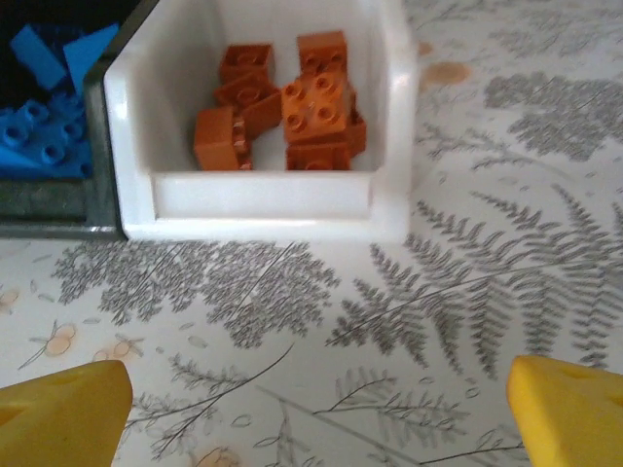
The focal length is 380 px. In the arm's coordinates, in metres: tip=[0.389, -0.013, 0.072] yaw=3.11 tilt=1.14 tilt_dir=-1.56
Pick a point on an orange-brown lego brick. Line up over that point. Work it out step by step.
Orange-brown lego brick: at (323, 51)
Where the gripper would land: (331, 432)
Gap right in the picture ~ 0.005 m, after correcting for the viewing angle (in raw pixels, the point is left of the landing spot)
Gap up in the picture ~ 0.211 m
Picture right, in the arm's axes = (cos(yaw), sin(yaw)) = (cos(3.11), sin(3.11)) = (-1.000, 0.032)
Picture up, in the arm's axes = (-sin(yaw), cos(yaw)) = (-0.032, -1.000)
Move = gap right * picture right + gap up * picture up = 0.005 * (-1.000, 0.032) + 0.211 * (-0.032, -1.000) = (-0.012, -0.211) m
Goal = tip + move = (0.389, -0.013) + (-0.012, -0.211) = (0.377, -0.224) m
Length of the move = sqrt((-0.012)**2 + (-0.211)**2) = 0.211 m
Lined up already (within 0.02 m)? 0.211 >= 0.02, so no
